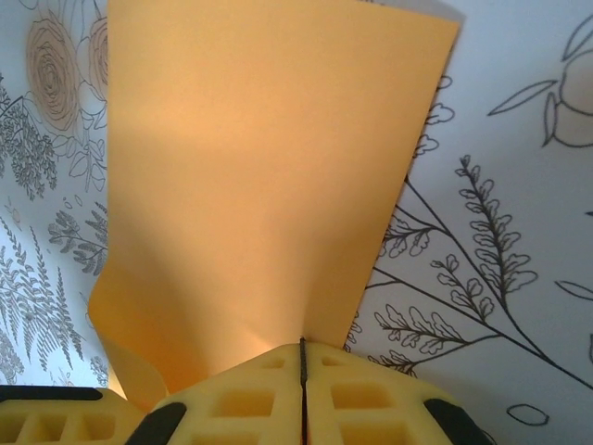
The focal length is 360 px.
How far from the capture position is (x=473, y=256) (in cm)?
6.5

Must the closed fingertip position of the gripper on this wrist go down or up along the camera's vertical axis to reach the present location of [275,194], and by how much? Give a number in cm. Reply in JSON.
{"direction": "up", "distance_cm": 4.2}

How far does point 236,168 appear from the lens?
9.1 cm

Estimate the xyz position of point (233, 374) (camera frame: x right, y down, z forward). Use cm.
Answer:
(-1.3, 3.1, 7.4)

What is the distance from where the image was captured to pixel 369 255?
77 mm

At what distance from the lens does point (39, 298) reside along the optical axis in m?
0.196

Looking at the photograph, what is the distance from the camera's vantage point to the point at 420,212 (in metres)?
0.069

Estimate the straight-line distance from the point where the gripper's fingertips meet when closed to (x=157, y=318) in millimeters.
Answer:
66

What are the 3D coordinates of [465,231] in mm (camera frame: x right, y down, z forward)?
(30, 2, 65)

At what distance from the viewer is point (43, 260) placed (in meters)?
0.179

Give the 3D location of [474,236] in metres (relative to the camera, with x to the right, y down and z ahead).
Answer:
(0.031, 0.003, 0.064)

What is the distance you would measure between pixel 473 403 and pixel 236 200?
0.070 m

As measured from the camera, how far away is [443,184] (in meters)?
0.065

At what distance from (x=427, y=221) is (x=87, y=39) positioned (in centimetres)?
11.9

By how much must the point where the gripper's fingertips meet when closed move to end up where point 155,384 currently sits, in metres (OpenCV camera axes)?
(-0.058, 0.028, 0.047)

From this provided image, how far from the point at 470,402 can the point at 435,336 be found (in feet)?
0.049

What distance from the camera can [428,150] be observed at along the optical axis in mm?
65

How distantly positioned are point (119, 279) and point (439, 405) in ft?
0.398

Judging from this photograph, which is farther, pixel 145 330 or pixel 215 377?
pixel 145 330

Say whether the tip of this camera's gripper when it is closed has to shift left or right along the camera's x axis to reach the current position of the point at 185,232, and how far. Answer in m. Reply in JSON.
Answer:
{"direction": "left", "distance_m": 0.035}

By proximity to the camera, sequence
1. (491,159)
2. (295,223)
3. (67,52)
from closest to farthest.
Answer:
(491,159) < (295,223) < (67,52)

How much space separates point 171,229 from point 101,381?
0.113 meters

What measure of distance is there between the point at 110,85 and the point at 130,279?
2.69 inches

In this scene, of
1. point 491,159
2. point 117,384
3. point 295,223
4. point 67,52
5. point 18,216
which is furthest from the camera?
point 18,216

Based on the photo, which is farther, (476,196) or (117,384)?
(117,384)

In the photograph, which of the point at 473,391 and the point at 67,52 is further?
the point at 67,52

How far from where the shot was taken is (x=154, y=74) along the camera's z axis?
0.100 m
